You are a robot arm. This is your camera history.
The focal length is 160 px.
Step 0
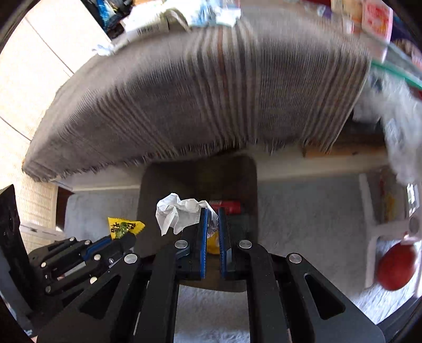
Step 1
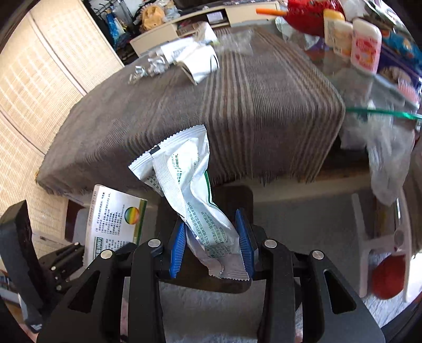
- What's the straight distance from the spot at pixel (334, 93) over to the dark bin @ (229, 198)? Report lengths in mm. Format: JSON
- {"answer_mm": 240}
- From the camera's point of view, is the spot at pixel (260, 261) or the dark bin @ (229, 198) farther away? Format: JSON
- {"answer": "dark bin @ (229, 198)"}
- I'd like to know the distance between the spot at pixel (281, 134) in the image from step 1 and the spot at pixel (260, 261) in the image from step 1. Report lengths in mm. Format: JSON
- {"answer_mm": 150}
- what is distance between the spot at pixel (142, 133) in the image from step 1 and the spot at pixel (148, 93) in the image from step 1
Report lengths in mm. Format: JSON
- {"answer_mm": 113}
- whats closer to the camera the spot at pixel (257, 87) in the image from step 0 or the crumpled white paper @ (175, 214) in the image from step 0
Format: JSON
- {"answer": "spot at pixel (257, 87) in the image from step 0"}
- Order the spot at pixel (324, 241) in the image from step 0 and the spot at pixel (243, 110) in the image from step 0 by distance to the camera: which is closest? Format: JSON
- {"answer": "spot at pixel (243, 110) in the image from step 0"}
